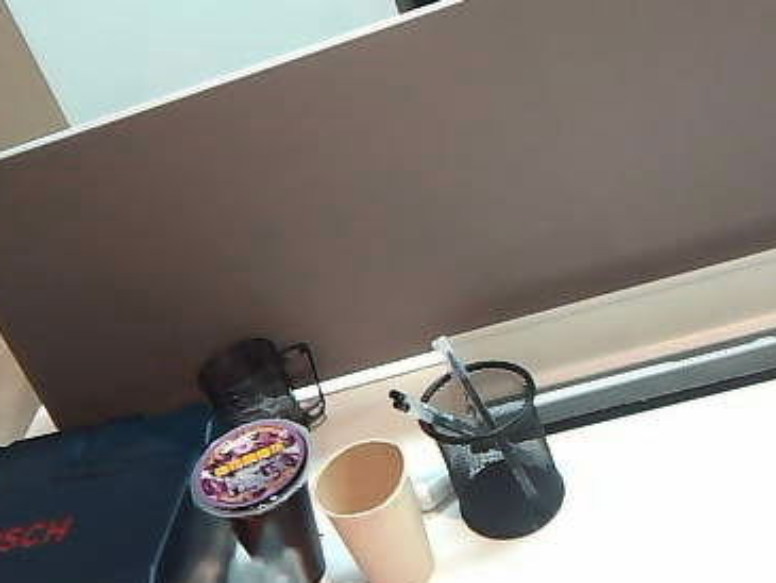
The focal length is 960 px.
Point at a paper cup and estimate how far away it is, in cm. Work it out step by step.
Location: (377, 518)
Opposite edges: (334, 531), (419, 511)
Span in the image = √((419 − 334)² + (531 − 511)²) = 87 px
True span ≈ 6.2 cm
Depth = focal length × true span / span in the image = 960 × 6.2 / 87 = 68.4 cm
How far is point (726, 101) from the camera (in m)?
0.801
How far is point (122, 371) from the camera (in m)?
0.945
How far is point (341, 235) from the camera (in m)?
0.870
